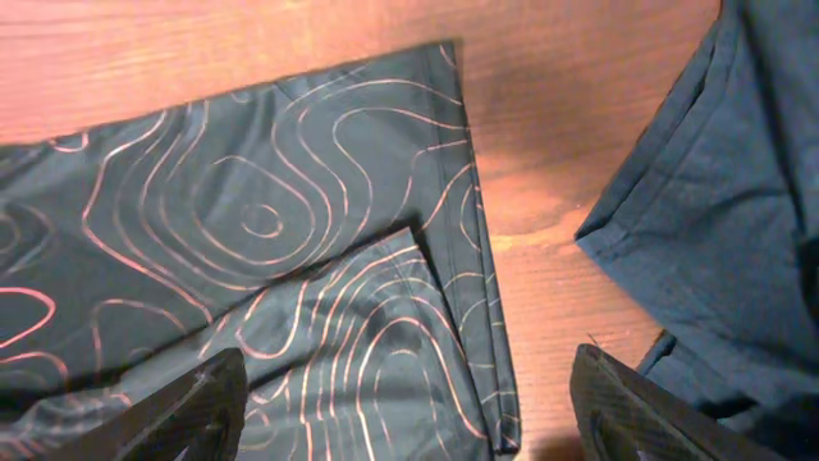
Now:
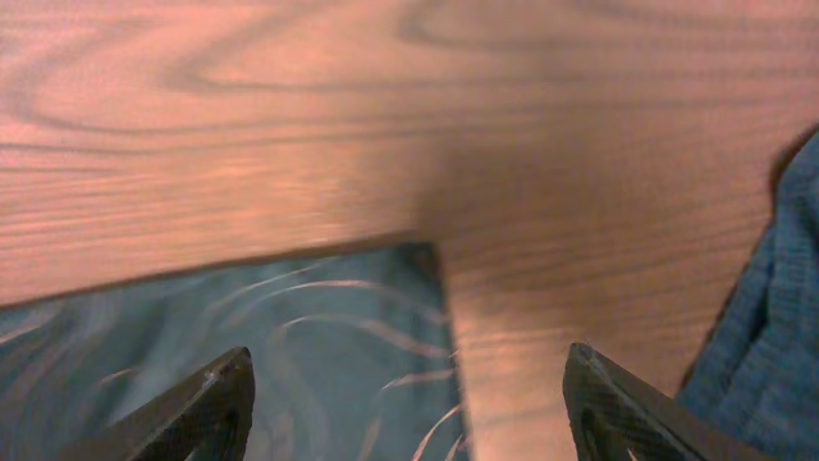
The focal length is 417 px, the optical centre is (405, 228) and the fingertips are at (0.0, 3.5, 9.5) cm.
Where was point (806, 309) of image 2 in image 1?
[733, 79]
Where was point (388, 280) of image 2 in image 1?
[415, 78]
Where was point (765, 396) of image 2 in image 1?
[696, 144]
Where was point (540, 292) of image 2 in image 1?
[535, 82]
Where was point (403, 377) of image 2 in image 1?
[428, 147]
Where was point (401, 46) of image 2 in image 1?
out of view
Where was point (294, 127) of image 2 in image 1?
out of view
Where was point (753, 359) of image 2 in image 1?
[689, 119]
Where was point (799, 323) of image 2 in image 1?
[725, 90]
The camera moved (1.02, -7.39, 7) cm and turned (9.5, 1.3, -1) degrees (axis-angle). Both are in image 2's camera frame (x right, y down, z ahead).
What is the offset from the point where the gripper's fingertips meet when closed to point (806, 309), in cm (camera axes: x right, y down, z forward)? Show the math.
Same point in image 1: (733, 79)
Lens distortion: small
Corrected for the turn = (733, 79) rotated by (-9.5, -1.3, 1) degrees = (707, 160)
Disparity in y = 160 - 309 = -149 px
Pixels from centre = 160 - 228 = -68 px
Depth = (focal length × move down - pixels from centre × move ahead) / disparity = (417 × (-7.39) - (-68) × 7) / (-149) = (-3081.63 - (-476)) / (-149) = -2605.63 / (-149) = 17.5 cm
Right of the camera ≈ 17.0 cm
Down from the camera ≈ 3.4 cm
Offset = (right, down, depth) - fingertips = (17.0, 3.4, 17.5) - (0.0, 3.5, 9.5) = (17.0, -0.1, 8.0) cm
Between the fingers? no
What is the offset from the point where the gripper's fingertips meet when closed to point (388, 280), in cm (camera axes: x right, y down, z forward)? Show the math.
Same point in image 1: (415, 78)
Lens distortion: small
Corrected for the turn = (415, 78) rotated by (-9.5, -1.3, 1) degrees = (407, 152)
Disparity in y = 152 - 280 = -128 px
Pixels from centre = 152 - 228 = -76 px
Depth = (focal length × move down - pixels from centre × move ahead) / disparity = (417 × (-7.39) - (-76) × 7) / (-128) = (-3081.63 - (-532)) / (-128) = -2549.63 / (-128) = 19.9 cm
Right of the camera = (x - centre x) × depth / focal length = (388 - 405) × 19.9 / 417 = -0.8 cm
Down from the camera = (y - centre y) × depth / focal length = (280 - 228) × 19.9 / 417 = 2.5 cm
Offset = (right, down, depth) - fingertips = (-0.8, 2.5, 19.9) - (0.0, 3.5, 9.5) = (-0.8, -1.0, 10.4) cm
Between the fingers? no
